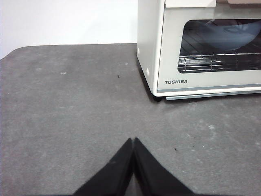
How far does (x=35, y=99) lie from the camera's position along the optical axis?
387mm

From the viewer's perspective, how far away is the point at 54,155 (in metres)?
0.267

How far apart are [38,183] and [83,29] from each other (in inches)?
22.59

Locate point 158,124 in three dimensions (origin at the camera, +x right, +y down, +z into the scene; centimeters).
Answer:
(4.4, 4.6, 32.5)

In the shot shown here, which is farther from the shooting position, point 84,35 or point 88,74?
point 84,35

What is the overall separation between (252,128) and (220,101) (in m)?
0.087

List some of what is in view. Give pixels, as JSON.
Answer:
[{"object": "wire rack", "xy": [216, 61]}]

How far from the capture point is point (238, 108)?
1.192 feet

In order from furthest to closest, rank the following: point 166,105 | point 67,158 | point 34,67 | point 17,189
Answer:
point 34,67 → point 166,105 → point 67,158 → point 17,189

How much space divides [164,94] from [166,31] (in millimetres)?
116

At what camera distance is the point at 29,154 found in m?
0.268

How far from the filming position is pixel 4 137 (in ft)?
0.967

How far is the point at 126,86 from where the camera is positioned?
43.8 cm

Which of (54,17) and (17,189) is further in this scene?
(54,17)

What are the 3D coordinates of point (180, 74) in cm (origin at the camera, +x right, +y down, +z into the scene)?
(8.3, -4.3, 33.3)

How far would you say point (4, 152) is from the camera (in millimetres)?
271

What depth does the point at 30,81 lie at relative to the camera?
0.454 metres

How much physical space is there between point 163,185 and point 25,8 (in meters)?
0.740
